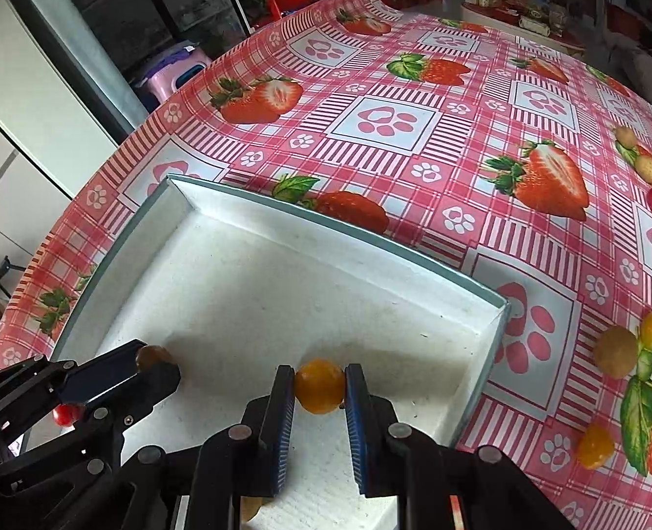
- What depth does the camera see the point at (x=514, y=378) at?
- That's 11.2 centimetres.
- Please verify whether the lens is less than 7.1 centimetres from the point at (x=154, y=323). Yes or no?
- No
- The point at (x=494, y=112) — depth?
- The point at (x=494, y=112) sits about 20.4 centimetres away.
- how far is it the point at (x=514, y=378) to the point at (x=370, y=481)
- Around 9.2 centimetres.
